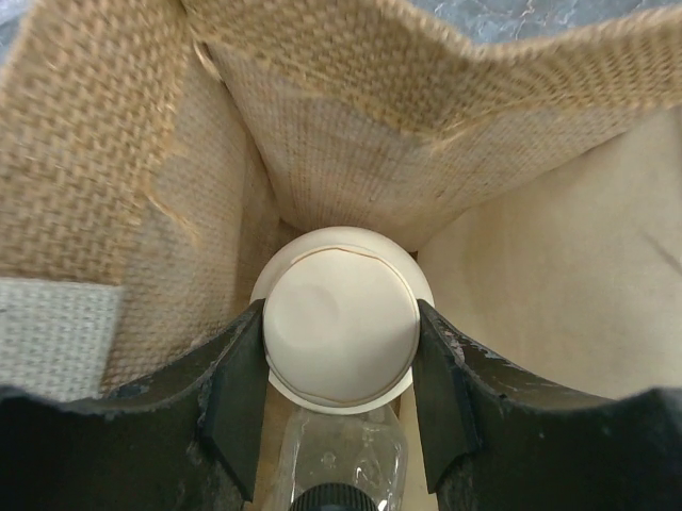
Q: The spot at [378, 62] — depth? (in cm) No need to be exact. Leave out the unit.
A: 8
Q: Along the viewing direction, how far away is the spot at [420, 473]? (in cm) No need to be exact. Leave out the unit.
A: 26
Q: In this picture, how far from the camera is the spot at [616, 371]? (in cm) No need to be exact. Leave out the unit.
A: 13
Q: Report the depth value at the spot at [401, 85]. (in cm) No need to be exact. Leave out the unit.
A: 9
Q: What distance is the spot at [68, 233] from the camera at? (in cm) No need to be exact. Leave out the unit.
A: 8
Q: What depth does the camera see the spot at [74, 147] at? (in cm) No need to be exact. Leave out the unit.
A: 8
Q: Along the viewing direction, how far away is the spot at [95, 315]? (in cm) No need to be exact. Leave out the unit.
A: 9
